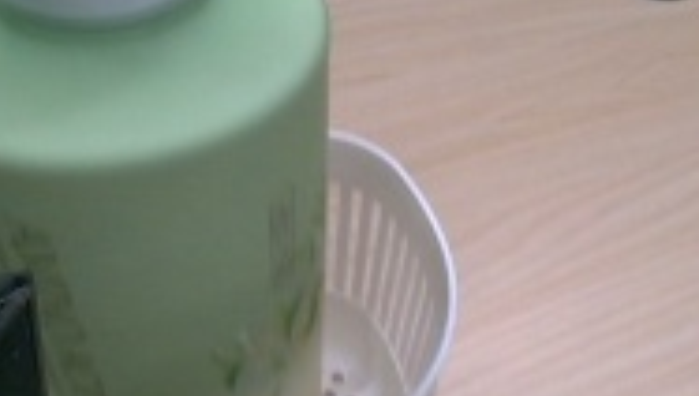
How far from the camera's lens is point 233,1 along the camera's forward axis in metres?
0.144

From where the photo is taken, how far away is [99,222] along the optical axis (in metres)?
0.127

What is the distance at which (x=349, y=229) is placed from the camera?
0.271 m

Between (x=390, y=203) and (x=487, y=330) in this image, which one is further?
(x=487, y=330)

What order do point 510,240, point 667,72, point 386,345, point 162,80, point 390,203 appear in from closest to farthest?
point 162,80 → point 390,203 → point 386,345 → point 510,240 → point 667,72

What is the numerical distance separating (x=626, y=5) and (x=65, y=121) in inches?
17.43

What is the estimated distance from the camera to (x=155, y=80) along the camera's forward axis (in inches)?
5.10

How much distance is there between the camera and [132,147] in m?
0.122

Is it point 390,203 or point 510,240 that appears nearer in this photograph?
point 390,203

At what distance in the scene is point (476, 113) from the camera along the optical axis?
0.422 metres

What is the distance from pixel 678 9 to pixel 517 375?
0.292m

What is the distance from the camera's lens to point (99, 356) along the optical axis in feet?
0.494

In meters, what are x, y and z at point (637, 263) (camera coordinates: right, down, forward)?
(0.127, 0.029, 0.354)

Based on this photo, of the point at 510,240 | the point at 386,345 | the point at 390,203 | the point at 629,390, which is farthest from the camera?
the point at 510,240

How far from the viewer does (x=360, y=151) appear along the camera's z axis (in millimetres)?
249

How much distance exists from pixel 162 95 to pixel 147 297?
1.41 inches

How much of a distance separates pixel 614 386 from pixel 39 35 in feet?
0.831

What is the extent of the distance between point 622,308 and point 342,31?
0.227m

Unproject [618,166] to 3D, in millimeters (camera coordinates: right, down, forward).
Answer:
(132, -15, 398)

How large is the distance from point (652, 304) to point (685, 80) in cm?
16.4

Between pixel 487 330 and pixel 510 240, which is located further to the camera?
pixel 510 240

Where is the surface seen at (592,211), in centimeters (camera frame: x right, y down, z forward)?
(11.3, 0.6, 37.6)

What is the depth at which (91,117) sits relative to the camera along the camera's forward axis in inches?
4.88
